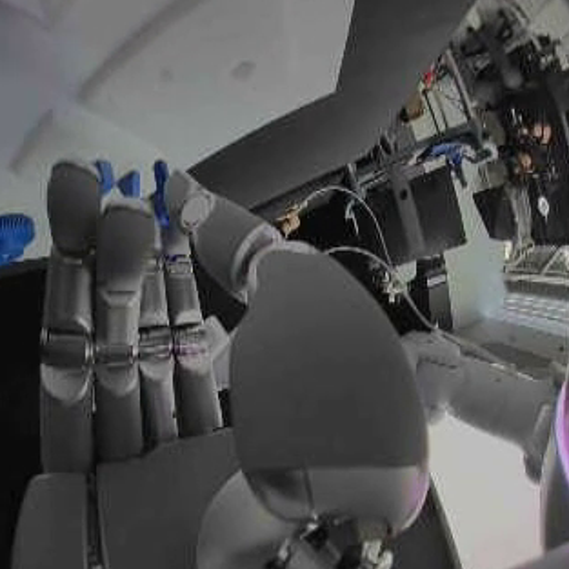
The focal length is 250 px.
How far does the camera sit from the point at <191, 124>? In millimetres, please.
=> The point at <191, 124> sits about 168 mm away.
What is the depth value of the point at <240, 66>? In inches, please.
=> Estimated at 5.2 in.
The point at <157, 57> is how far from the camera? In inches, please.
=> The point at <157, 57> sits about 3.6 in away.
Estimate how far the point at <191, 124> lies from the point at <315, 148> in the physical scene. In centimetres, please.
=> My estimate is 27.0 cm.
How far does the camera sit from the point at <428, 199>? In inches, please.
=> I'd estimate 41.8 in.
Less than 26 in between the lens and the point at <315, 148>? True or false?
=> true
